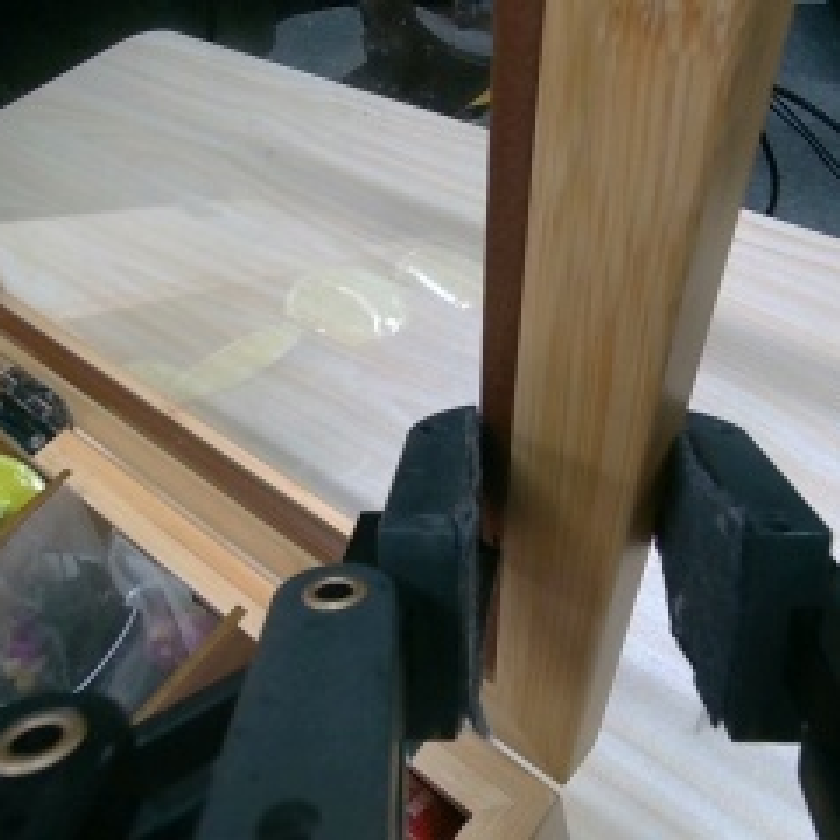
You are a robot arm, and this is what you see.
Suppose the image is mirrored so that its left and right trade places. Is the lid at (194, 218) then on the right or left side? Answer: Right.
Turning the image 90 degrees clockwise, in which half would the lid land, top or bottom? Answer: Top.
